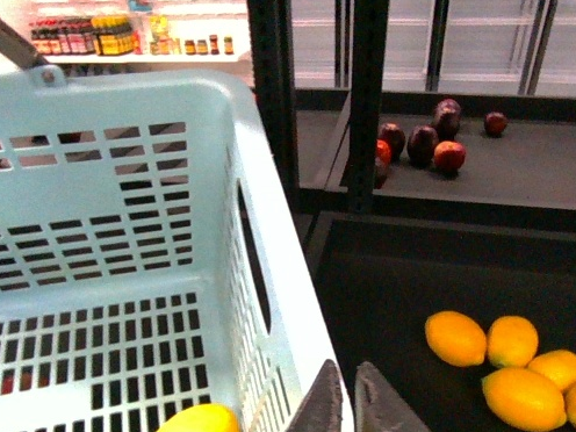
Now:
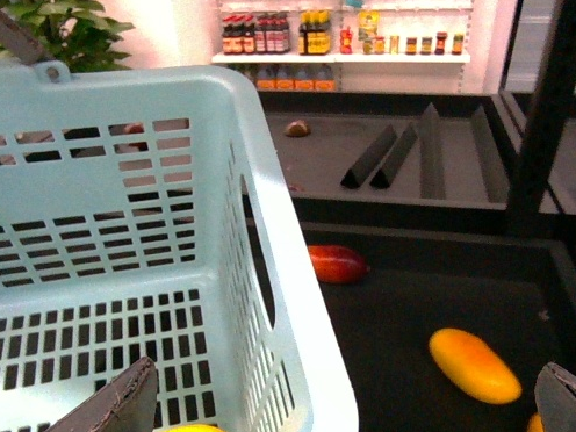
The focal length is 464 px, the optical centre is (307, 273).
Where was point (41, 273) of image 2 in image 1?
[37, 277]
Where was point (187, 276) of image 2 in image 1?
[184, 280]
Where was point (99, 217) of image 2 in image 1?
[95, 221]
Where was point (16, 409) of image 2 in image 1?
[13, 413]
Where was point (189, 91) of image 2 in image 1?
[185, 94]
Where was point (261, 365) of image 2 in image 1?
[258, 370]
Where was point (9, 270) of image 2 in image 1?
[6, 273]
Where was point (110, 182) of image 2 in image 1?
[107, 186]
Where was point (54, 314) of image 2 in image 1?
[50, 317]
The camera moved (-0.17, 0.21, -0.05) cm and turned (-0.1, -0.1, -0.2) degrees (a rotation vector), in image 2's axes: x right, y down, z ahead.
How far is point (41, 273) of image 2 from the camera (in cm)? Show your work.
Same point in image 1: (37, 277)
Lens distortion: small
With the camera's turn undone = (37, 277) rotated by (0.1, 0.1, 0.2) degrees = (38, 275)
Parallax in x = 38 − 41 = -3 px, too small to triangulate
Depth ≈ 39.6 cm
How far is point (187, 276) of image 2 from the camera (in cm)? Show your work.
Same point in image 1: (184, 280)
Lens distortion: small
With the camera's turn undone = (184, 280) rotated by (0.1, 0.1, 0.2) degrees = (185, 279)
Parallax in y = 279 − 276 = 3 px, too small to triangulate
Depth ≈ 43.8 cm
